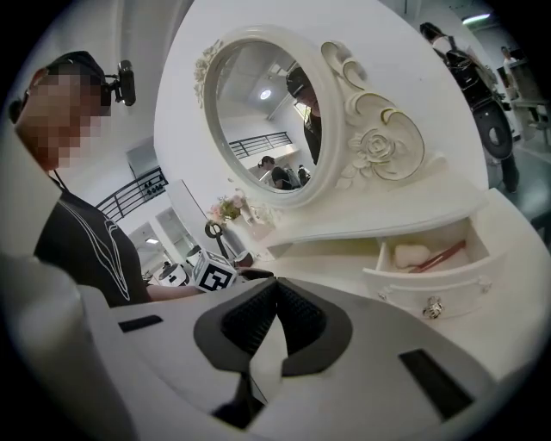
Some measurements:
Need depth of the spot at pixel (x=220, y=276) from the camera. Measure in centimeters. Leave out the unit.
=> 23.2
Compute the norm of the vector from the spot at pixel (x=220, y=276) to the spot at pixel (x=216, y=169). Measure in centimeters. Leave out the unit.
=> 64.1
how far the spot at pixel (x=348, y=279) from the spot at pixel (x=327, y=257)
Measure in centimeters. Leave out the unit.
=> 10.7
